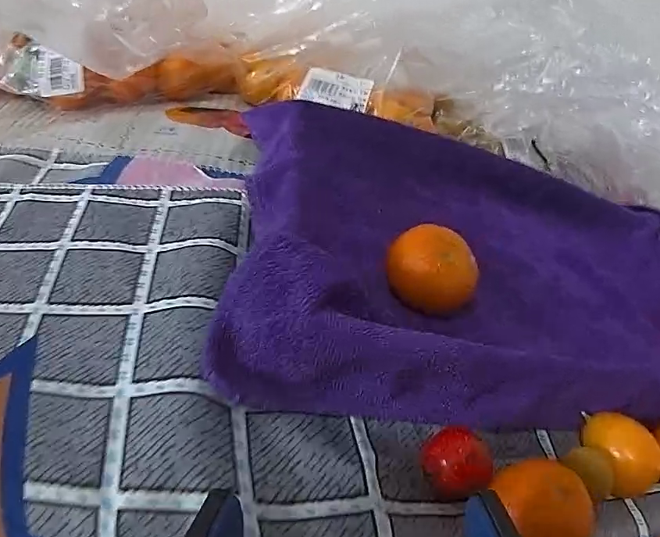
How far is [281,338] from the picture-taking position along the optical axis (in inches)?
5.71

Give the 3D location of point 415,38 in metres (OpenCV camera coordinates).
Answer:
(0.067, -0.199, 0.373)

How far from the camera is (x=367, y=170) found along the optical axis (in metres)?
0.30

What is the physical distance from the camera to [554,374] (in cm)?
16.3

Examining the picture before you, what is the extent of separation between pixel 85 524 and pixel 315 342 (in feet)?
0.28

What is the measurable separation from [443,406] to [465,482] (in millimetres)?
30

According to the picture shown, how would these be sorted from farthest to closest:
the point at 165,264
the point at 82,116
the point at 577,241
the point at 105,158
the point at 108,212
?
the point at 577,241 → the point at 82,116 → the point at 105,158 → the point at 108,212 → the point at 165,264

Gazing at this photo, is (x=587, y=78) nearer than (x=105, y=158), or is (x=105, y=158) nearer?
(x=105, y=158)

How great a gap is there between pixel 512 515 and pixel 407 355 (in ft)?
0.20

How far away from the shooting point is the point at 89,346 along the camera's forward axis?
6.14 inches

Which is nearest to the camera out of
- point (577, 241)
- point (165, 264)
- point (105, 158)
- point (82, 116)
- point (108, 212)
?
point (165, 264)

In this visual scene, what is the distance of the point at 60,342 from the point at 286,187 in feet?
0.36

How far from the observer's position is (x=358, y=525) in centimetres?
12.9

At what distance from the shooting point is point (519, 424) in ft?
0.56

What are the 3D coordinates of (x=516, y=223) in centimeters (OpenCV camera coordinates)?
(13.1, -3.6, 32.5)

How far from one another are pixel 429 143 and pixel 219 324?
0.22 meters

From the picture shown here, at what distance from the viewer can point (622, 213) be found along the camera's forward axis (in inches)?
14.16

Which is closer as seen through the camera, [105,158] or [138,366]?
[138,366]

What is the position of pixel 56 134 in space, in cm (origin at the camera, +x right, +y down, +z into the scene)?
(-17.5, -9.6, 26.9)

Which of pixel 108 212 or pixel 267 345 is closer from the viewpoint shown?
pixel 267 345

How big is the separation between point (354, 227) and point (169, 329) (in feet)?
0.39

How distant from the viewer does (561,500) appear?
124 millimetres

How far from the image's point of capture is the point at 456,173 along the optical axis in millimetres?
326
